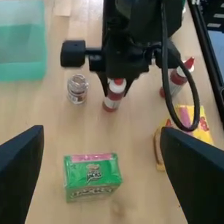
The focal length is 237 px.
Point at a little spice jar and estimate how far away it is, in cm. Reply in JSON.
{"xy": [76, 90], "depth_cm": 44.4}
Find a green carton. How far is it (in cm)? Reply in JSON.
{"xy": [93, 175], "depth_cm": 29.5}
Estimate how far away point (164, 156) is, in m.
0.102
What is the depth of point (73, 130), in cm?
45.5
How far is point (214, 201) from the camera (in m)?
0.070
